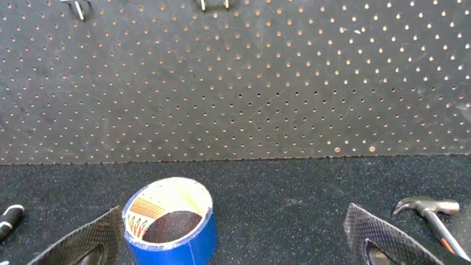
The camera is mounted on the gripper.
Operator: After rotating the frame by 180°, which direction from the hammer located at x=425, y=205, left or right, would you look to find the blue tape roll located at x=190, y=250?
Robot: Right
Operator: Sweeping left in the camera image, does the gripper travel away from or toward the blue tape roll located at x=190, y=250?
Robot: Toward
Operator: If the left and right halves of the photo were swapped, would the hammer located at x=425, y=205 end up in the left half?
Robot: Yes
